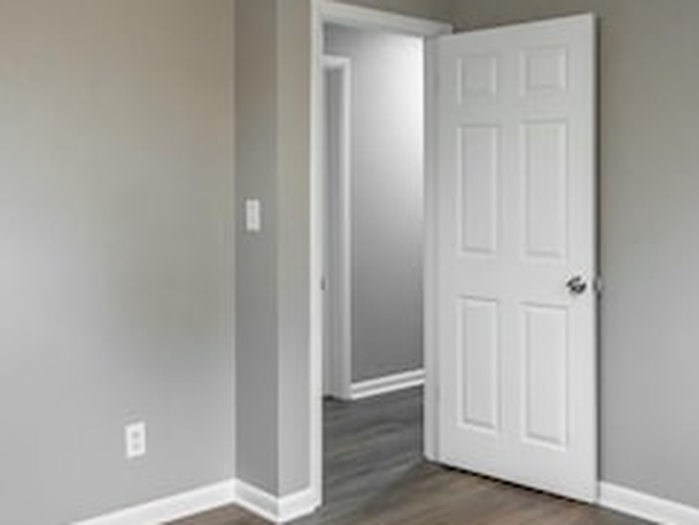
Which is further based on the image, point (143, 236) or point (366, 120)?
point (366, 120)

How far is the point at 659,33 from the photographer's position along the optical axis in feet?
11.2

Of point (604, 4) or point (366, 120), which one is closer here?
point (604, 4)

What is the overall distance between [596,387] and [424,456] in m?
1.01

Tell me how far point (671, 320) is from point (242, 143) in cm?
185

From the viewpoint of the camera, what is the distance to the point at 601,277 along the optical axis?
3.66m

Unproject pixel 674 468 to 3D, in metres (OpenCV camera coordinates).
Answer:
(1.26, 0.79, 3.50)

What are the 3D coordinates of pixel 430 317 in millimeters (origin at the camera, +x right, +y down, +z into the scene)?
(380, 248, 4161)

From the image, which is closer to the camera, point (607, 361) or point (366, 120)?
point (607, 361)

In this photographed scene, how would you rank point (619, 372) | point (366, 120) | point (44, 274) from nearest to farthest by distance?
point (44, 274), point (619, 372), point (366, 120)

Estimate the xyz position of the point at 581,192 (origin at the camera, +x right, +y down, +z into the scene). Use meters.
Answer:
(0.95, -0.30, 3.60)

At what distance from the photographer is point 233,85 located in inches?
141

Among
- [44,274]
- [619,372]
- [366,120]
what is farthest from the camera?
[366,120]

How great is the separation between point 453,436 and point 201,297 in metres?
1.40

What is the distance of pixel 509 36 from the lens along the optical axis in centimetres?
374

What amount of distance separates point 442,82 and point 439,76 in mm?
37

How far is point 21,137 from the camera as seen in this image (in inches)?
118

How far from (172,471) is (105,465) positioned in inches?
11.9

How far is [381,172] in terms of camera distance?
18.0 ft

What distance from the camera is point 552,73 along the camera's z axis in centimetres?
363

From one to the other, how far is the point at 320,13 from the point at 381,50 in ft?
6.23

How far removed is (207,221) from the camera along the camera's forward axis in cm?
356

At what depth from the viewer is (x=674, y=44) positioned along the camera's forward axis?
11.1 ft
